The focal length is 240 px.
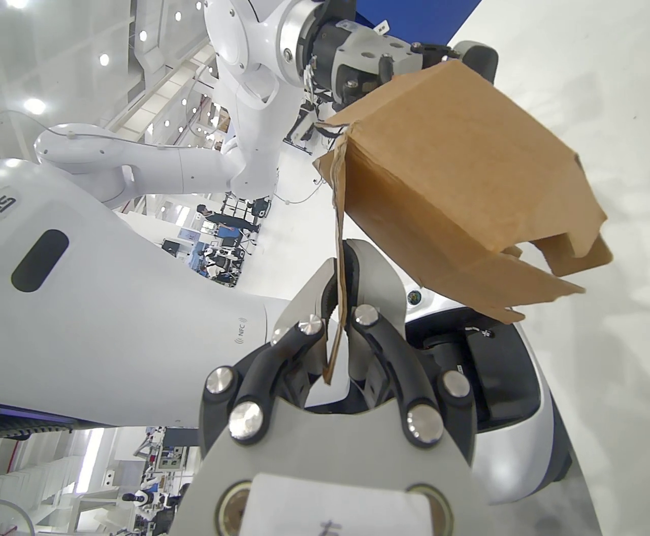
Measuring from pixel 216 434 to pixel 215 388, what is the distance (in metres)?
0.012

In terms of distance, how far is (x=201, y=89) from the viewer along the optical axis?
559.4 centimetres

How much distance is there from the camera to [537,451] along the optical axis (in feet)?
1.471

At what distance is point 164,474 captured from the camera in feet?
11.729

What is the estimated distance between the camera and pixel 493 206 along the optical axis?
8.7 cm

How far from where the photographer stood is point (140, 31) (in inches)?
158.01

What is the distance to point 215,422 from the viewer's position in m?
0.063

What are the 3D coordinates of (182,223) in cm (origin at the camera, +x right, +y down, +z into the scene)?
(-324.8, -82.0, 526.9)

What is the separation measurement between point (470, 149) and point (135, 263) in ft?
1.161

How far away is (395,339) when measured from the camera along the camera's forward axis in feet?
0.261

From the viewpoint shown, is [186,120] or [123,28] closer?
[123,28]

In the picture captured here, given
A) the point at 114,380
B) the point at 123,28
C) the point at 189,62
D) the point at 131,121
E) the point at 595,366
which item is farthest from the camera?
the point at 189,62

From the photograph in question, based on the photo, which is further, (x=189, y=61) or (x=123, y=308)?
(x=189, y=61)

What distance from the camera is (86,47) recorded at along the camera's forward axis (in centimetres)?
325.1

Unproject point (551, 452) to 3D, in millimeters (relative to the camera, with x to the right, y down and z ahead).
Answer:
(434, 377, 449)

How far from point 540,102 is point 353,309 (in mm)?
402

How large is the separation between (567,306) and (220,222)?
5.731 meters

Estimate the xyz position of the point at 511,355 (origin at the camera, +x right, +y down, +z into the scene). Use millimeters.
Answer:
(430, 223, 572)

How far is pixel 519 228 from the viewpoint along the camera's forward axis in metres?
0.085

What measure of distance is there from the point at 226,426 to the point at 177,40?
25.714ft

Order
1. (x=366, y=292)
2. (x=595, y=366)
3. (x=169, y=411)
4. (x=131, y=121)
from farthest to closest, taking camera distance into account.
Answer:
(x=131, y=121)
(x=169, y=411)
(x=595, y=366)
(x=366, y=292)

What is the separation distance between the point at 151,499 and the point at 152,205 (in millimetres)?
5194

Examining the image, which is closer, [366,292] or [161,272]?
[366,292]
